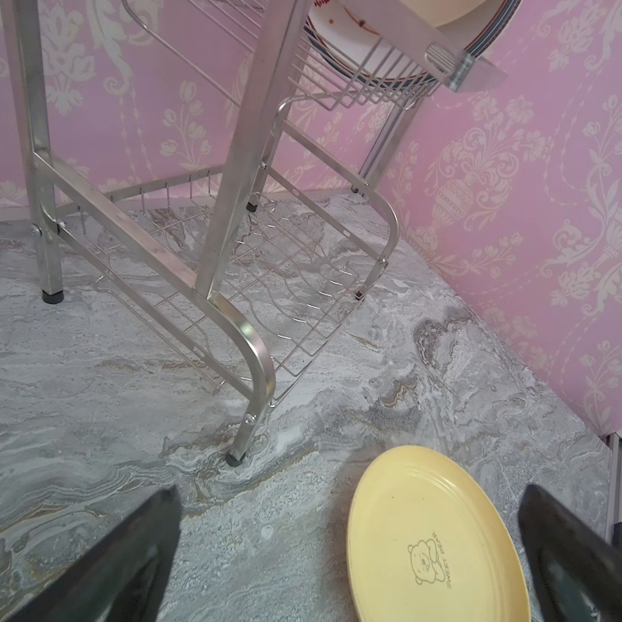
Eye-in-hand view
Q1. Which way, up or down in the image, would the yellow plate at 434,566 have to slide to end up at the rack at 244,275?
A1. up

Q2. Is the rack at 244,275 to be moved right or left in the image to line up with the gripper, which stays still?
A2. right

Q3. The rack at 244,275 stays where it is. Does the yellow plate at 434,566 need to be moved left or right to reach it?
A3. left

Q4. Can you tell me whether moving the gripper 2 inches forward would leave its fingertips short of the yellow plate at 434,566? Answer yes or no.
A4. yes

